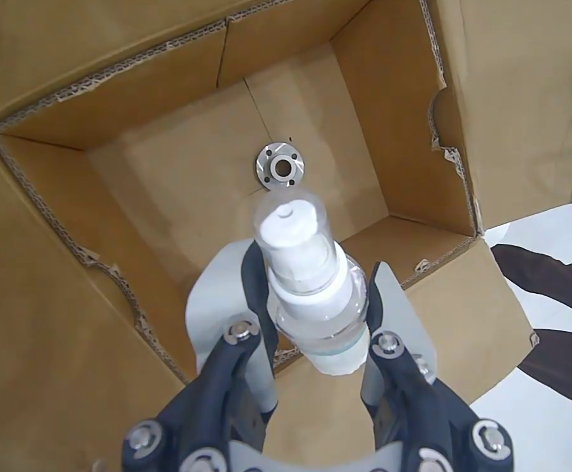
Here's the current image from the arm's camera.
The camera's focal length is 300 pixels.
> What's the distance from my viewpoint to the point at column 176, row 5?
176 mm
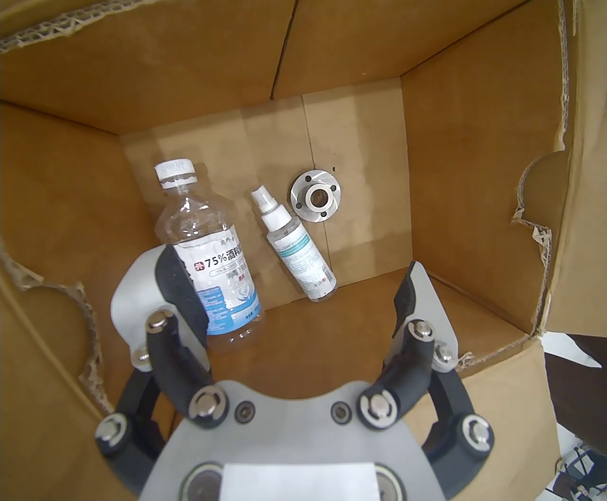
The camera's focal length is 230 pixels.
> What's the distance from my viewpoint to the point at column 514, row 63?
132 mm
